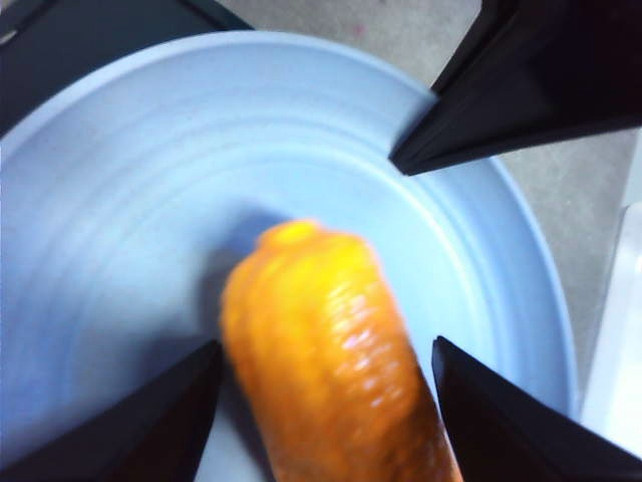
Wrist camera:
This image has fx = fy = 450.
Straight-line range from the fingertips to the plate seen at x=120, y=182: 74mm.
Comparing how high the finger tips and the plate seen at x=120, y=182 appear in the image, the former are lower.
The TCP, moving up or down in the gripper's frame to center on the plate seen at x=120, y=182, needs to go 42mm up.
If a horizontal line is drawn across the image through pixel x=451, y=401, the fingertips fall above it.
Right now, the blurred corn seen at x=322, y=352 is 24mm from the gripper tips.
